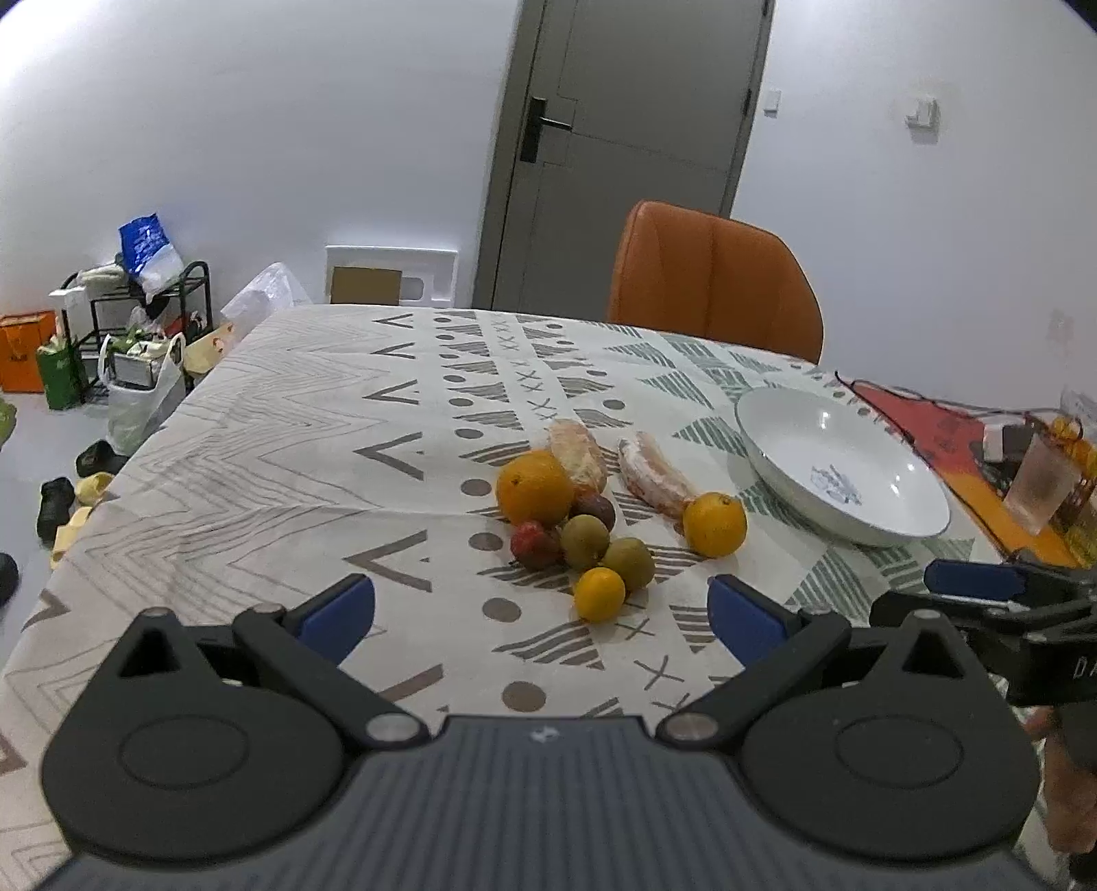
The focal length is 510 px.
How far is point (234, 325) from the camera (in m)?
1.376
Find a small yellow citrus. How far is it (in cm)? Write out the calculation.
Position in the image: (600, 589)
Edge pixels: (599, 567), (599, 621)
Size in pixels = 621 - 567 = 54 px
True size ≈ 2.6 cm
Distance = focal length * true size / size in pixels = 510 * 2.6 / 54 = 24.6 cm
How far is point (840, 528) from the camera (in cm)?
29.3
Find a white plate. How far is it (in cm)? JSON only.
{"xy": [855, 480], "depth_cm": 38.3}
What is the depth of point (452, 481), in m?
0.299
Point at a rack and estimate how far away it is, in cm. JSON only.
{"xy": [196, 276], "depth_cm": 142.1}
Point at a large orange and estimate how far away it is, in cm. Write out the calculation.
Position in the image: (535, 486)
Edge pixels: (514, 459), (553, 526)
Size in pixels = sqrt((553 - 514)^2 + (526 - 459)^2) = 78 px
True size ≈ 4.1 cm
Distance = focal length * true size / size in pixels = 510 * 4.1 / 78 = 26.8 cm
